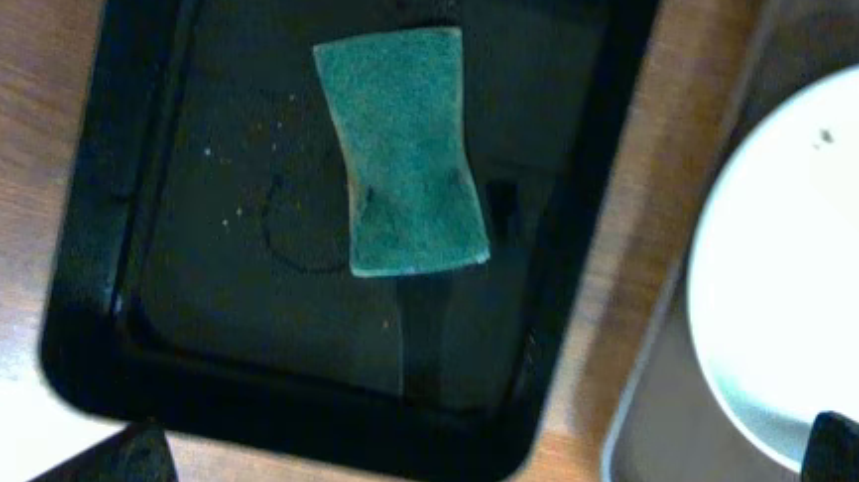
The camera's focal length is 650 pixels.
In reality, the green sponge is 0.046 metres wide.
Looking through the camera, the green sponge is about 0.237 metres away.
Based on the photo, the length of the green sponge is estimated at 0.089 metres.
